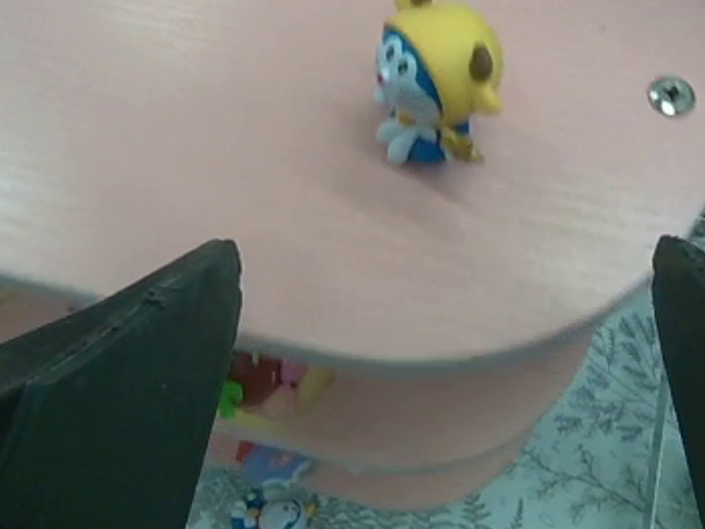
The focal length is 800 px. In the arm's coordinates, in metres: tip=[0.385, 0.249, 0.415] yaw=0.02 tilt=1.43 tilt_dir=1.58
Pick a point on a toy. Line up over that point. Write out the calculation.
Toy: pixel (437, 53)
Going straight down, the gripper lands at: (439, 323)
Error right in the picture ≈ -0.002 m
Error up in the picture ≈ 0.044 m
Picture right, in the arm's axes = (cos(yaw), sin(yaw)) = (cos(0.02), sin(0.02)) = (1.000, 0.020)
Picture up, in the arm's axes = (-sin(yaw), cos(yaw)) = (-0.020, 1.000)
Move = error right * picture right + error up * picture up = -0.002 * (1.000, 0.020) + 0.044 * (-0.020, 1.000) = (-0.003, 0.044) m
Goal = tip + move = (0.385, 0.249) + (-0.003, 0.044) = (0.382, 0.293) m
Length of the move = sqrt((-0.003)^2 + 0.044^2) = 0.044 m
Already lined up (within 0.02 m)? 0.044 >= 0.02, so no
